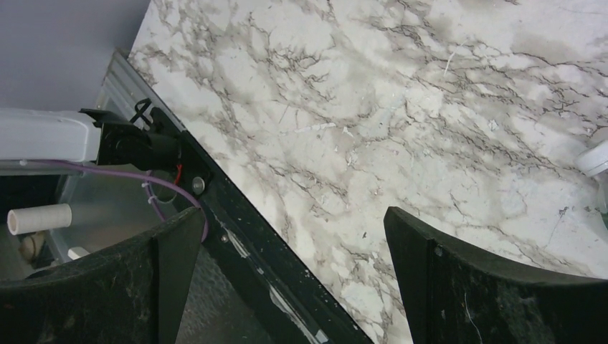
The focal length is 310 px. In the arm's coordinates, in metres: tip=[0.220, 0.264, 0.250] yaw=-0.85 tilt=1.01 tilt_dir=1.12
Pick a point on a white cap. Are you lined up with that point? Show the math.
White cap: pixel (591, 160)
Spot straight below the gripper: (408, 192)
Gap right in the picture ~ 0.149 m
Gap up in the picture ~ 0.029 m
Picture right, in the arm's axes = (cos(yaw), sin(yaw)) = (cos(-0.85), sin(-0.85)) = (0.660, -0.751)
Picture up, in the arm's axes = (-sin(yaw), cos(yaw)) = (0.751, 0.660)
Move = gap right * picture right + gap up * picture up = 0.149 * (0.660, -0.751) + 0.029 * (0.751, 0.660) = (0.120, -0.093) m
Goal = tip + move = (0.220, 0.264) + (0.120, -0.093) = (0.340, 0.171) m
Length of the move = sqrt(0.120**2 + (-0.093)**2) = 0.152 m
Lined up (within 0.02 m)? 0.152 >= 0.02, so no
